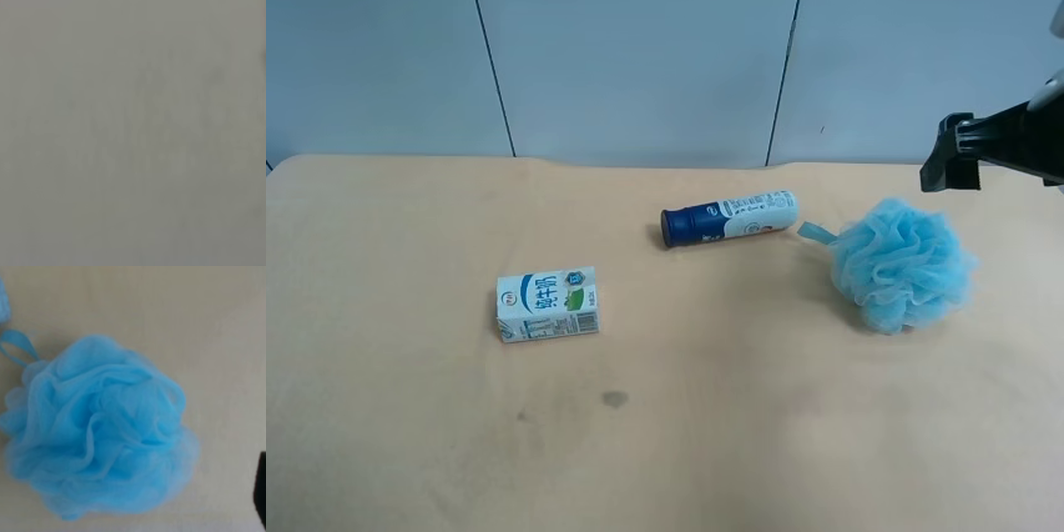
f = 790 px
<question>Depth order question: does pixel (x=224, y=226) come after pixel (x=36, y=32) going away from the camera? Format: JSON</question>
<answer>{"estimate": false}</answer>
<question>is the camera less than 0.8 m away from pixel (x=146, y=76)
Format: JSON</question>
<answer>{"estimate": true}</answer>
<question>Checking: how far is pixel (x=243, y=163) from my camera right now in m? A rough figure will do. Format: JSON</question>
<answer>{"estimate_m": 0.43}</answer>
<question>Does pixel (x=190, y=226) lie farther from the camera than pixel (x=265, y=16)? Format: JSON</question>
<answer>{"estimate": false}</answer>
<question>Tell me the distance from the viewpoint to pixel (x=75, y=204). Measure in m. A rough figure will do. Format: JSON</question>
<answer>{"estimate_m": 0.42}</answer>
